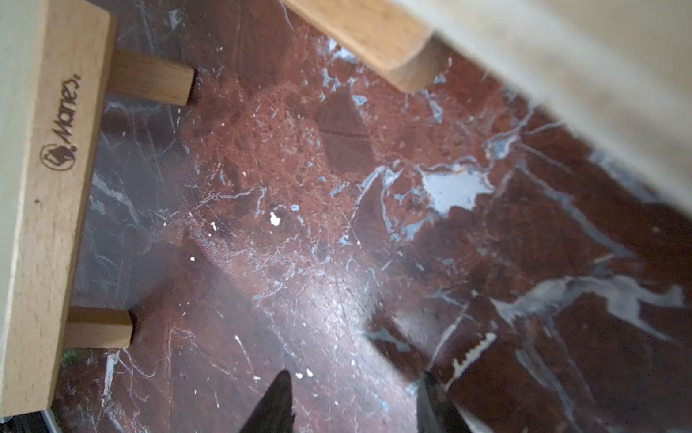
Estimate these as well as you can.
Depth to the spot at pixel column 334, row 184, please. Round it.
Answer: 5 inches
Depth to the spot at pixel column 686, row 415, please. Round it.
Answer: 3 inches
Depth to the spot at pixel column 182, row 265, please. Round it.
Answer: 7 inches
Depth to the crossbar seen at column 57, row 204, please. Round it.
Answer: 5 inches
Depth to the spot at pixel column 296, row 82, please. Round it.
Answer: 5 inches
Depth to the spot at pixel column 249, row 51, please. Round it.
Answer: 5 inches
